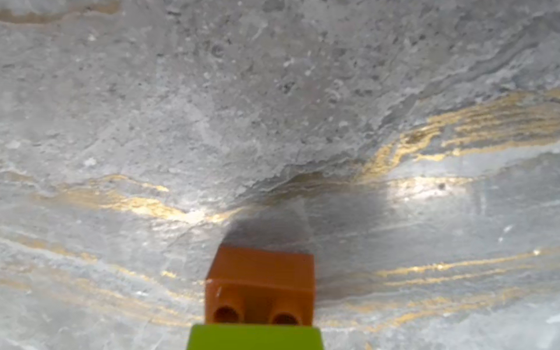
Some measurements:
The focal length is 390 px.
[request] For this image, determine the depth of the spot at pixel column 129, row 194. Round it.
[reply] About 13 cm
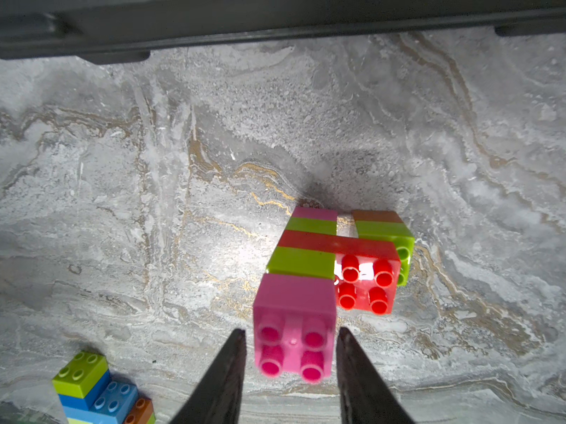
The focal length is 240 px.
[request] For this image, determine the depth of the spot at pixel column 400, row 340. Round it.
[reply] About 21 cm
